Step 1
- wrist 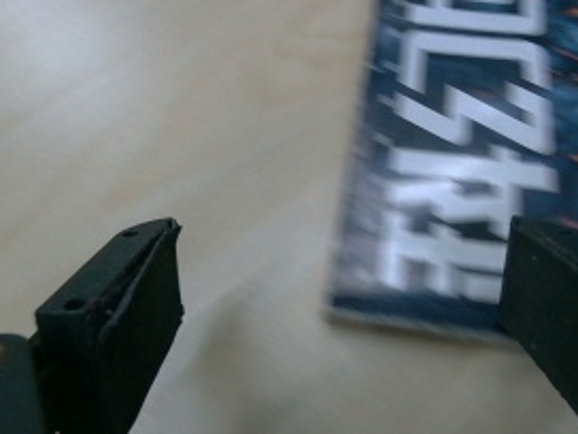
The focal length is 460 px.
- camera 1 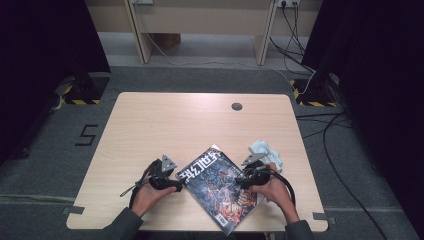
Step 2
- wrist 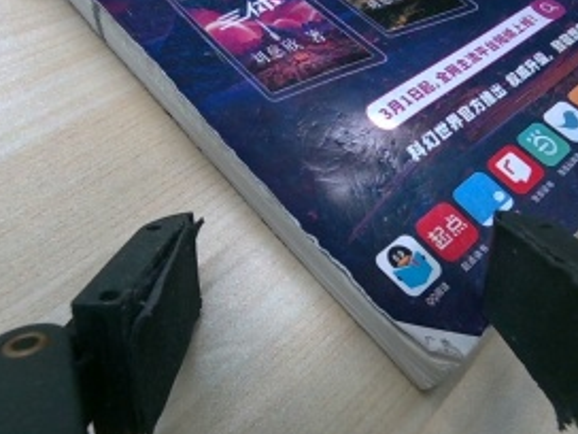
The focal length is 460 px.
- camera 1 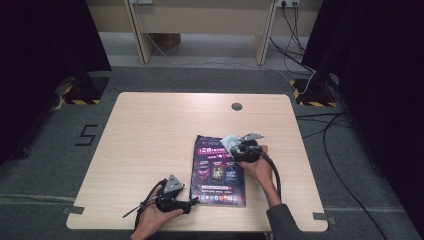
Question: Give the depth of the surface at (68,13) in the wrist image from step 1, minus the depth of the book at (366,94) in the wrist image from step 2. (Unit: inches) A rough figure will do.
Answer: 2 inches

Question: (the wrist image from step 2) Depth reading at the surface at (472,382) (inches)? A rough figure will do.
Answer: 4 inches

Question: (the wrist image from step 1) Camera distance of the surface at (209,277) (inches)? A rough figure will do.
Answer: 5 inches

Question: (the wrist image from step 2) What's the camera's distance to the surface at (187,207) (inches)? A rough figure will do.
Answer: 5 inches

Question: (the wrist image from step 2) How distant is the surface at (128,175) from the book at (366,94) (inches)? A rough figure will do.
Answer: 3 inches

